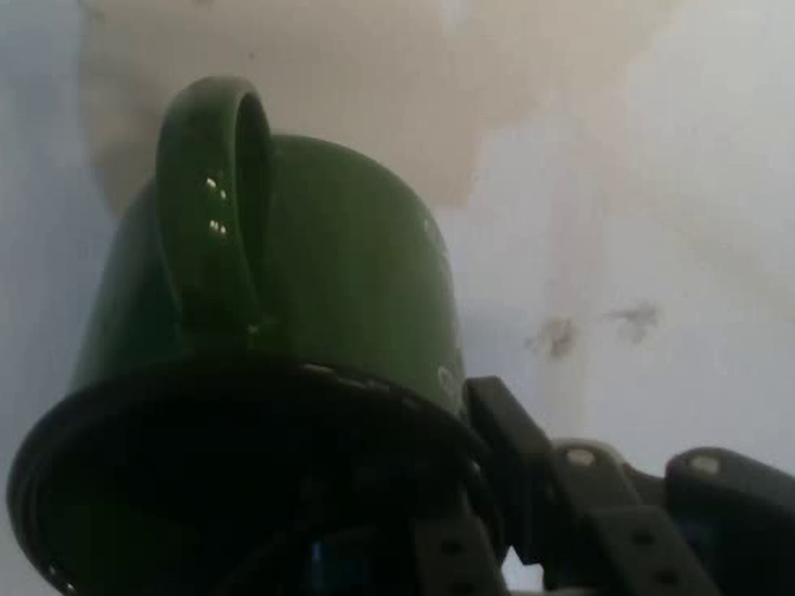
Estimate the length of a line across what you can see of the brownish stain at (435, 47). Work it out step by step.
Actual size ~ 13.7 cm
Edge pixels: (83, 47), (648, 47)
Apparent size = 648 - 83 = 565 px
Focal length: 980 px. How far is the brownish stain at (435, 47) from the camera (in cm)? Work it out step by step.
Distance = focal length * actual size / apparent size = 980 * 13.7 / 565 = 23.8 cm
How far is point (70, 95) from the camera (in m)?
0.247
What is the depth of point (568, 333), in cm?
26.1
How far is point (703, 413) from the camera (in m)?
0.266
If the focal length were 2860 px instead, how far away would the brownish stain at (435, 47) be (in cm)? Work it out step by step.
Distance = focal length * actual size / apparent size = 2860 * 13.7 / 565 = 69.3 cm
